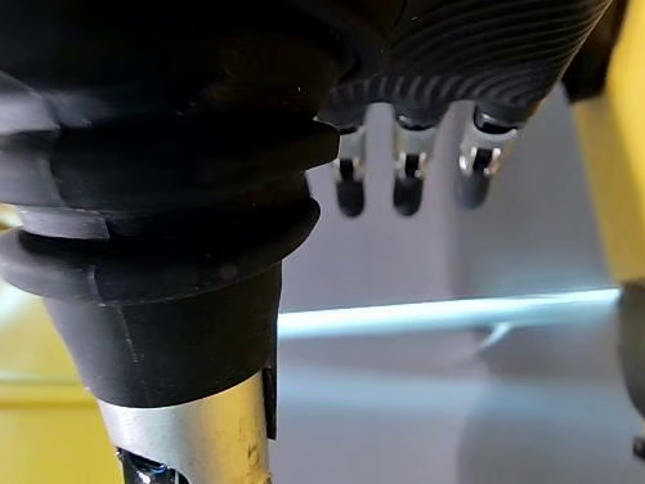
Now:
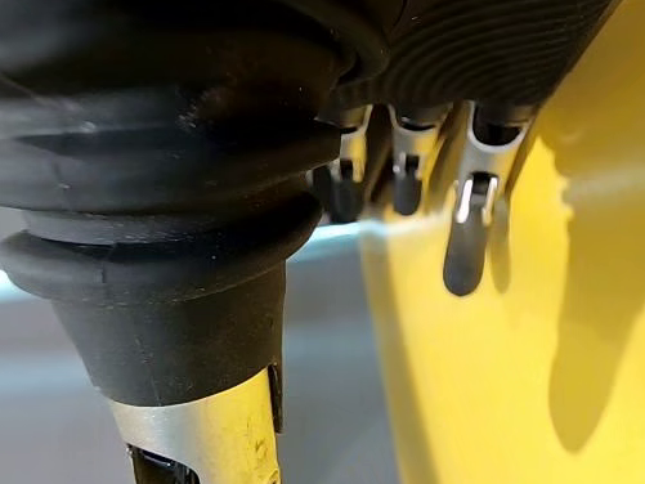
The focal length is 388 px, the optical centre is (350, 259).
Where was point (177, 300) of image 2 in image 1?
on the gripper
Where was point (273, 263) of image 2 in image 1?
on the gripper
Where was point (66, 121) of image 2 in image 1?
on the gripper
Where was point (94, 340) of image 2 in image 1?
on the gripper
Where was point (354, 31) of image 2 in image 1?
on the gripper
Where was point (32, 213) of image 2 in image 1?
on the gripper
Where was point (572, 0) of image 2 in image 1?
on the gripper
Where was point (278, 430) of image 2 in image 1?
on the gripper
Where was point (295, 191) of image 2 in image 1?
on the gripper
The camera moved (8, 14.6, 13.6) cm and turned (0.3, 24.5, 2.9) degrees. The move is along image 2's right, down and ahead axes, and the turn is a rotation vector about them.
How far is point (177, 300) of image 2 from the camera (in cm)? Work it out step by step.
In image 1: it moves with the camera, so can't triangulate
Estimated depth ≈ 6.1 cm
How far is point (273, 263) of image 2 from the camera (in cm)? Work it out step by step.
In image 1: it moves with the camera, so can't triangulate
Estimated depth ≈ 6.4 cm
